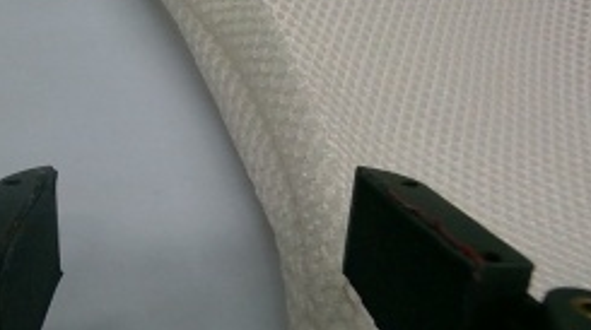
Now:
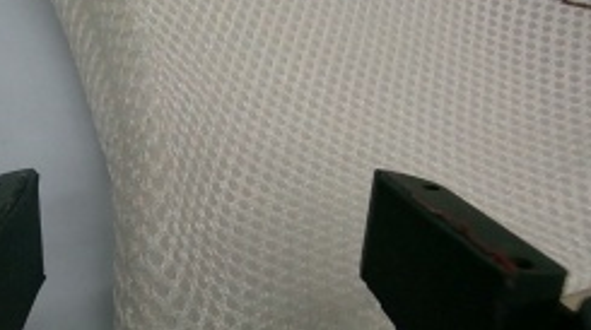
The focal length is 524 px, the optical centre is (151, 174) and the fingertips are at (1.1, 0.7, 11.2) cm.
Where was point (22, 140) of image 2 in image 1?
[172, 192]
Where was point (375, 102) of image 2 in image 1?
[513, 168]
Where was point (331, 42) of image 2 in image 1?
[463, 109]
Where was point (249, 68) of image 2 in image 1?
[388, 131]
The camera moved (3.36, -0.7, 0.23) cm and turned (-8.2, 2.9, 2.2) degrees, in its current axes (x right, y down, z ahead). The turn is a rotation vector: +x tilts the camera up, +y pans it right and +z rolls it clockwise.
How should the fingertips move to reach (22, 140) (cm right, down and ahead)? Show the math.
Match in image 1: (172, 192)
Lens distortion: small
With the camera's turn undone = (172, 192) rotated by (8.2, -2.9, -2.2) degrees = (145, 116)
Shift in x = 145 - 22 = 123 px
Pixels from centre = 145 - 151 = -6 px
Depth = (focal length × move right - pixels from centre × move ahead) / shift = (524 × 3.36 - (-6) × 0.23) / 123 = (1760.64 - (-1.38)) / 123 = 1762.02 / 123 = 14.3 cm
Right of the camera = (x - centre x) × depth / focal length = (22 - 151) × 14.3 / 524 = -3.5 cm
Down from the camera = (y - centre y) × depth / focal length = (140 - 174) × 14.3 / 524 = -0.9 cm
Offset = (right, down, depth) - fingertips = (-3.5, -0.9, 14.3) - (1.1, 0.7, 11.2) = (-4.6, -1.6, 3.1) cm
Between the fingers? no
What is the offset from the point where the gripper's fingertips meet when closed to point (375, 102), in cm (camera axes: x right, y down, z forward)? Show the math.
Match in image 1: (513, 168)
Lens distortion: small
With the camera's turn undone = (513, 168) rotated by (8.2, -2.9, -2.2) degrees = (478, 81)
Shift in x = 478 - 375 = 103 px
Pixels from centre = 478 - 151 = 327 px
Depth = (focal length × move right - pixels from centre × move ahead) / shift = (524 × 3.36 - 327 × 0.23) / 103 = (1760.64 - 75.21) / 103 = 1685.43 / 103 = 16.4 cm
Right of the camera = (x - centre x) × depth / focal length = (375 - 151) × 16.4 / 524 = 7.0 cm
Down from the camera = (y - centre y) × depth / focal length = (102 - 174) × 16.4 / 524 = -2.3 cm
Offset = (right, down, depth) - fingertips = (7.0, -2.3, 16.4) - (1.1, 0.7, 11.2) = (5.9, -3.0, 5.2) cm
Between the fingers? no
